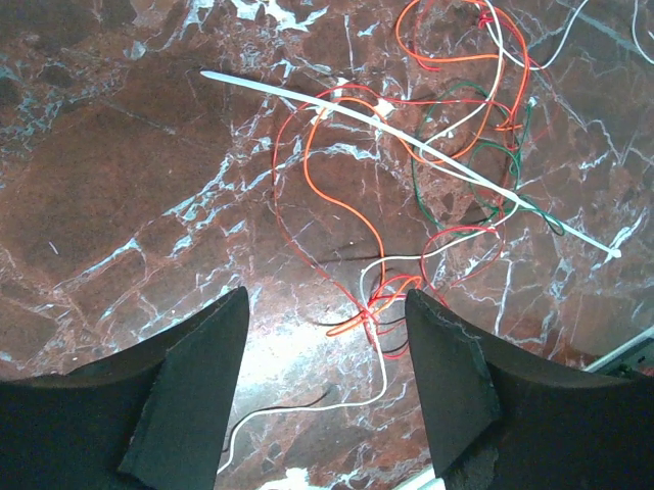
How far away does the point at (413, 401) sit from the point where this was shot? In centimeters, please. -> 35.3
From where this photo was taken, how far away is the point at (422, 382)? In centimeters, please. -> 12.5
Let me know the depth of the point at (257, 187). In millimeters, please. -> 264
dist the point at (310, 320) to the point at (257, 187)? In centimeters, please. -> 10.4
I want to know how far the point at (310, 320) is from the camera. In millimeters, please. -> 295
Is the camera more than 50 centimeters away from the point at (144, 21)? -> no
